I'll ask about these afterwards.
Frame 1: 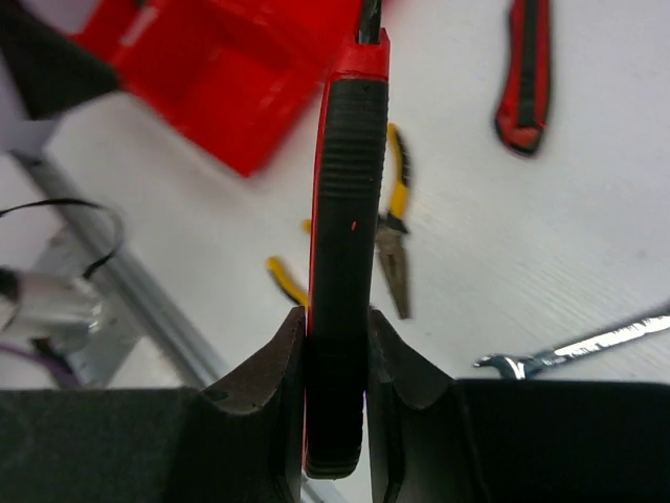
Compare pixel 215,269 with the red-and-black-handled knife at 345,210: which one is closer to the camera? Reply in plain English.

From the camera's viewpoint, the closer of pixel 215,269 and the red-and-black-handled knife at 345,210 is the red-and-black-handled knife at 345,210.

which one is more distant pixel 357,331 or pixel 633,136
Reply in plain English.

Between pixel 633,136 and pixel 357,331, the one that lies farther from the camera is pixel 633,136.

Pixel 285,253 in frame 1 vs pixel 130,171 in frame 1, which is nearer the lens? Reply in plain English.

Between pixel 285,253 in frame 1 and pixel 130,171 in frame 1, the one closer to the camera is pixel 285,253 in frame 1.

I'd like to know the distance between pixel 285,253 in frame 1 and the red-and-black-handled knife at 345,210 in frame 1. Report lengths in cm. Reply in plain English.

Taking depth into account, pixel 285,253 in frame 1 and the red-and-black-handled knife at 345,210 in frame 1 are 26.9 centimetres apart.

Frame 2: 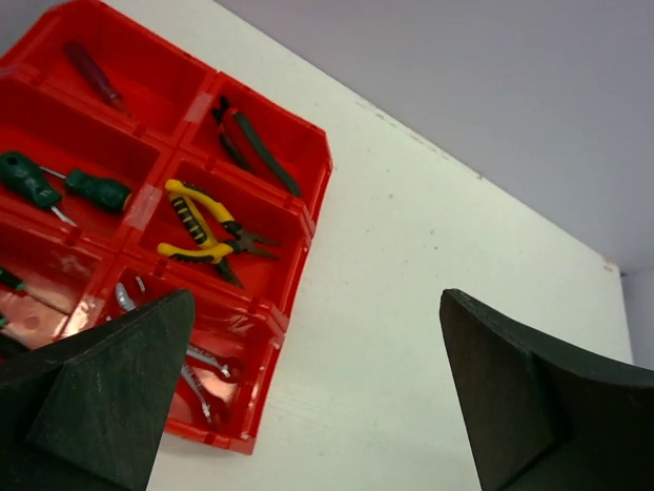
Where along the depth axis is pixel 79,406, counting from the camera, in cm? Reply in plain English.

The range from the camera to pixel 79,406 is 8.3 centimetres.

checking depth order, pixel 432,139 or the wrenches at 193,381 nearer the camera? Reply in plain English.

Between pixel 432,139 and the wrenches at 193,381, the one closer to the camera is the wrenches at 193,381.

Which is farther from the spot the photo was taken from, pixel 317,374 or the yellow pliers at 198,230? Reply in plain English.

When pixel 317,374 and the yellow pliers at 198,230 are compared by camera distance, the farther is pixel 317,374.

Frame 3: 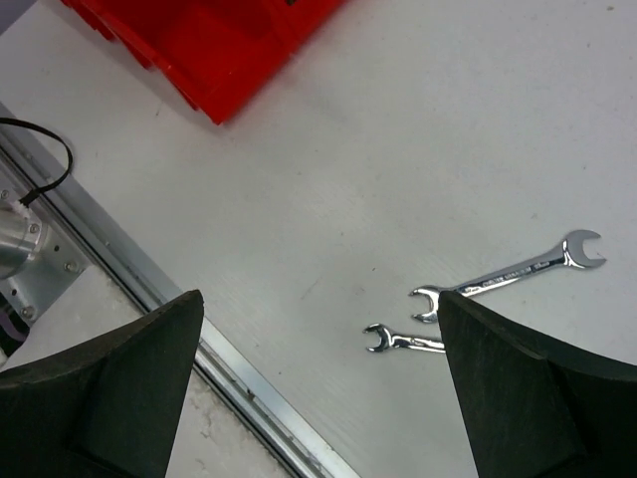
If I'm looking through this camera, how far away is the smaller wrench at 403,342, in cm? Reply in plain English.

The estimated depth of the smaller wrench at 403,342 from the camera is 33.3 centimetres.

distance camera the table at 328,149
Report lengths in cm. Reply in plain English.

In this image, the depth of the table at 328,149 is roughly 38.8 centimetres.

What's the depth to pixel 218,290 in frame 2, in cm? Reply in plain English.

The distance from the camera to pixel 218,290 in frame 2 is 36.5 centimetres.

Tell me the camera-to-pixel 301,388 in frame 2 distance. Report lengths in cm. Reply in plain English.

From where the picture was taken, pixel 301,388 in frame 2 is about 45.3 centimetres away.

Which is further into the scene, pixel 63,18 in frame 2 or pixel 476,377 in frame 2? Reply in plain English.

Of pixel 63,18 in frame 2 and pixel 476,377 in frame 2, the one with the larger depth is pixel 63,18 in frame 2.

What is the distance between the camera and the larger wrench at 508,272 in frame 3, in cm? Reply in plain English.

The depth of the larger wrench at 508,272 in frame 3 is 33.4 centimetres.

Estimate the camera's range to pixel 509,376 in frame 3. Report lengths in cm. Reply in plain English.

The range from the camera to pixel 509,376 in frame 3 is 9.2 centimetres.

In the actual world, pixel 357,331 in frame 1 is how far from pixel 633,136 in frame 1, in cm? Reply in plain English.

Taking depth into account, pixel 357,331 in frame 1 and pixel 633,136 in frame 1 are 27.9 centimetres apart.

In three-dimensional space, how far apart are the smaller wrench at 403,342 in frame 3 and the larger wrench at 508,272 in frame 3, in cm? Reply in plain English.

The distance of the smaller wrench at 403,342 in frame 3 from the larger wrench at 508,272 in frame 3 is about 10.8 centimetres.

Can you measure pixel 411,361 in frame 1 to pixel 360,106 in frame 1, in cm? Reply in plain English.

Going straight from pixel 411,361 in frame 1 to pixel 360,106 in frame 1 covers 6.1 centimetres.

